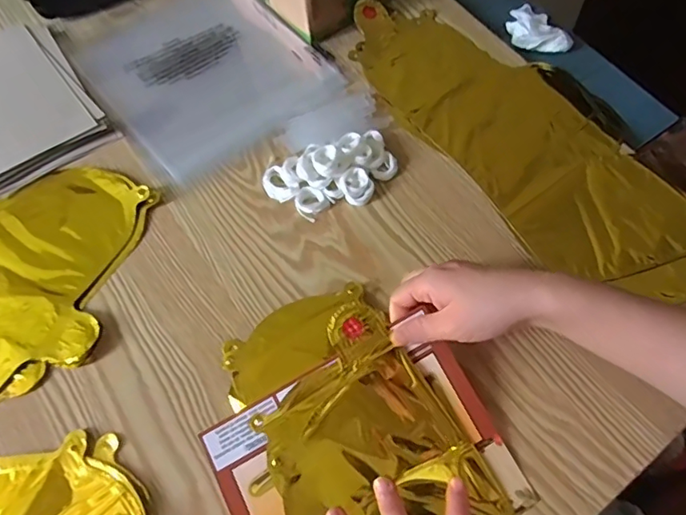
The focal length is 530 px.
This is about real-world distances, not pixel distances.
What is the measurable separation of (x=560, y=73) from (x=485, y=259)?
271mm

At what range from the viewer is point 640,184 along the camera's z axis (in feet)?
1.607

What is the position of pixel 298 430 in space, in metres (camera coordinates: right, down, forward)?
(-0.030, 0.127, 0.395)

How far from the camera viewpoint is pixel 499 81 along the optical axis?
555 mm

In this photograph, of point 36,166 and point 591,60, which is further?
point 591,60

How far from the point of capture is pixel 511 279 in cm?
34.7

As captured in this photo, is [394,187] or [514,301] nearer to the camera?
[514,301]

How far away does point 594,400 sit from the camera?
398 mm

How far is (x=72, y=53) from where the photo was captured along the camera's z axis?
1.986 ft

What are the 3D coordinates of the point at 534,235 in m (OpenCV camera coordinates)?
(0.179, -0.020, 0.473)

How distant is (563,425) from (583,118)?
1.073ft

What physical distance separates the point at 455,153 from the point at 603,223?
158 millimetres

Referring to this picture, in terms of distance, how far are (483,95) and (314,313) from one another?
0.299m

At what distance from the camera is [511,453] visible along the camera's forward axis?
1.254 ft

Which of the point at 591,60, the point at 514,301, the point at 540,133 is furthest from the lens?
the point at 591,60

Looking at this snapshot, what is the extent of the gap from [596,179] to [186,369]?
1.336ft

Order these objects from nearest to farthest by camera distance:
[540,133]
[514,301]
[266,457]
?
[514,301] → [266,457] → [540,133]

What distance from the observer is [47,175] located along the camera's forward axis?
20.98 inches

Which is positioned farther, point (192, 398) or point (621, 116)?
point (621, 116)

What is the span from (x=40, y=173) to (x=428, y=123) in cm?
37.4

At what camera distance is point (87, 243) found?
0.491 metres

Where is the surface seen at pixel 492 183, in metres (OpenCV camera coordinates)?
(0.147, -0.072, 0.500)

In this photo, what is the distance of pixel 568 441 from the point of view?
0.386 m
